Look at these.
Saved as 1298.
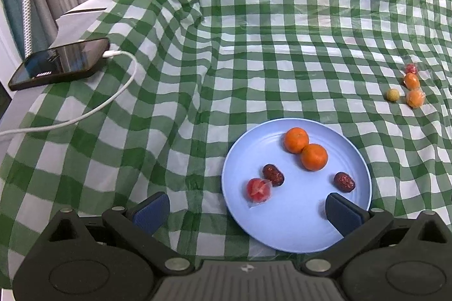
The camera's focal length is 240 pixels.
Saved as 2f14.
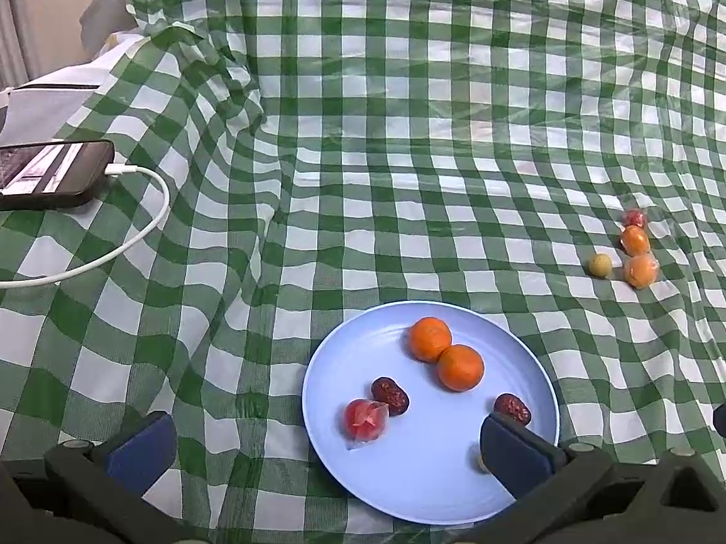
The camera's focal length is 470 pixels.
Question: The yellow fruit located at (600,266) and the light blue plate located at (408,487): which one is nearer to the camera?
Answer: The light blue plate

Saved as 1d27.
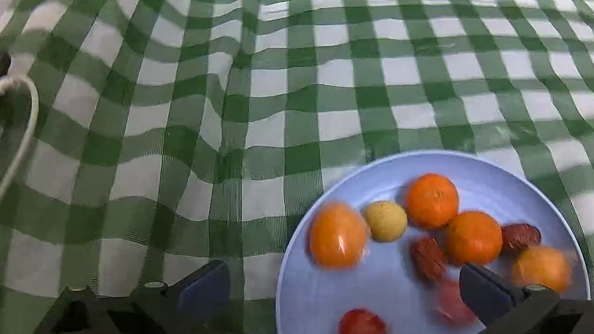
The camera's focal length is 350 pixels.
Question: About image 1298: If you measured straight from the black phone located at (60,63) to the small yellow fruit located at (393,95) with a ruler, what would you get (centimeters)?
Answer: 56.4 centimeters

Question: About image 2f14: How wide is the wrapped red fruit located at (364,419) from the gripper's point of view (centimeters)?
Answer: 3.2 centimeters

